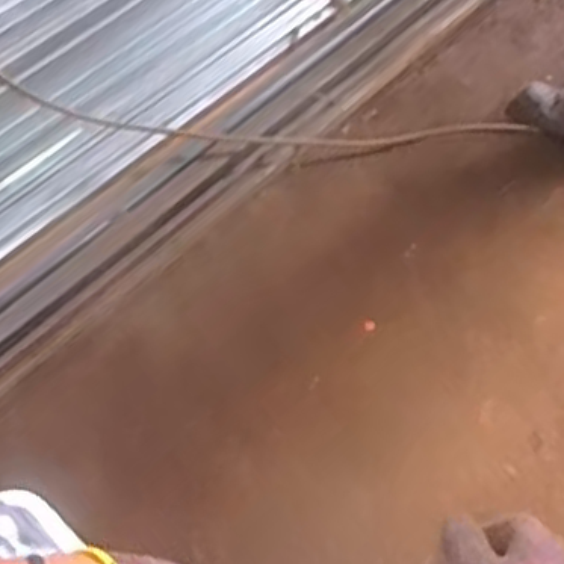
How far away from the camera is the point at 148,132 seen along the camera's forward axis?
200.0 cm

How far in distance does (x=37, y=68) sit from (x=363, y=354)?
0.884 m

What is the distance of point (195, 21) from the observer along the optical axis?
6.769 ft

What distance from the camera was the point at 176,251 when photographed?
187.2 centimetres

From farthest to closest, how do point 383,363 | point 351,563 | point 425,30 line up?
point 425,30 → point 383,363 → point 351,563

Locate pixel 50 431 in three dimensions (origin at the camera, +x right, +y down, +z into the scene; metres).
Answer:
(-0.430, 0.276, 1.699)

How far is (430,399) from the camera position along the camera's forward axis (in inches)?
69.17

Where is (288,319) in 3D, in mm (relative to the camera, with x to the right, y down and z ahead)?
(13, 76, 1837)

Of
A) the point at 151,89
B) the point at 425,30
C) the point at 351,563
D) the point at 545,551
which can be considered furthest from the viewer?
the point at 425,30

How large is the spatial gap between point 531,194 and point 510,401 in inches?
20.57

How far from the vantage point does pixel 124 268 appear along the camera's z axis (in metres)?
1.843

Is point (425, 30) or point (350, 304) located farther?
point (425, 30)

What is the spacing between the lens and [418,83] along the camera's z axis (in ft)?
7.106

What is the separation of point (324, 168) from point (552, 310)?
58.5 centimetres

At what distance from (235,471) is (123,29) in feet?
3.173

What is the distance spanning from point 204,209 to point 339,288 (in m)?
0.337

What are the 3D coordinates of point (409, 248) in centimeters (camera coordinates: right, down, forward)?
(27.5, -7.3, 192.5)

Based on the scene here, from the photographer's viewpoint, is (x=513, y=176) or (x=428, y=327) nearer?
(x=428, y=327)

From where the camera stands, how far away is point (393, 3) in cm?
228.1

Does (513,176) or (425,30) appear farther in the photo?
(425,30)

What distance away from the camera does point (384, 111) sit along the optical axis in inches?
83.23

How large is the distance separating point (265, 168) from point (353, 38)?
47.4cm

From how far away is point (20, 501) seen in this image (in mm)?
719
